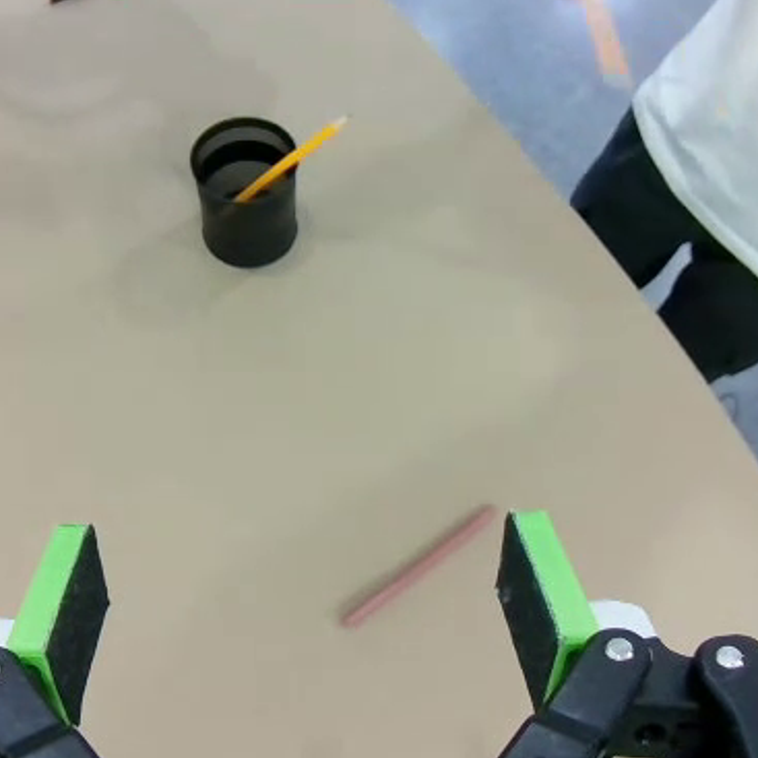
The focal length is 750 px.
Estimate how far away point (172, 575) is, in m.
0.52
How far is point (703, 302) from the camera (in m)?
0.85
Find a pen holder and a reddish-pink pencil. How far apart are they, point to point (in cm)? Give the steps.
Pen holder: at (250, 234), depth ~ 58.1 cm
Reddish-pink pencil: at (480, 521), depth ~ 53.3 cm
Gap across the image ~ 27.6 cm
Depth gap = 58.1 - 53.3 = 4.8 cm
Distance = sqrt(gap across the image**2 + depth gap**2) = sqrt(27.6**2 + 4.8**2) = 28.0 cm
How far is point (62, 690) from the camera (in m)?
0.10
